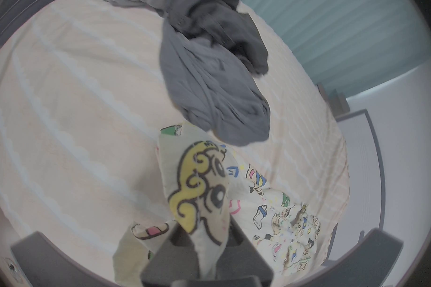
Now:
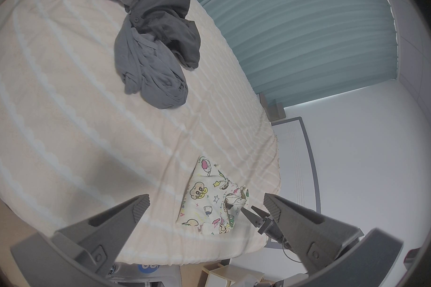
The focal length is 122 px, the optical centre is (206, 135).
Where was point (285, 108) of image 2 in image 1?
[347, 99]
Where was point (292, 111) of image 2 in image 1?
[355, 102]
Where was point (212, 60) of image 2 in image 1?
[273, 58]
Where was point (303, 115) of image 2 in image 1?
[369, 107]
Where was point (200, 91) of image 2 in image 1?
[275, 104]
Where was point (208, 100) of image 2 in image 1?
[284, 114]
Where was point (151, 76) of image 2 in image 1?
[230, 107]
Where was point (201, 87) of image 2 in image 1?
[274, 98]
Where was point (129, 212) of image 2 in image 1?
on the gripper
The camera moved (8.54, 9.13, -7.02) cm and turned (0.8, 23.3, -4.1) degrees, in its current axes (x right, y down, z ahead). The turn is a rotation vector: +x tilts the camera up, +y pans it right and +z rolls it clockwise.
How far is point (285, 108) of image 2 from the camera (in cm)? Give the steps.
In image 1: (347, 99)
Lens distortion: too large to triangulate
Depth by eye: about 165.3 cm
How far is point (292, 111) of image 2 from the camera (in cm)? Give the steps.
In image 1: (355, 102)
Lens distortion: too large to triangulate
Depth by eye: about 154.5 cm
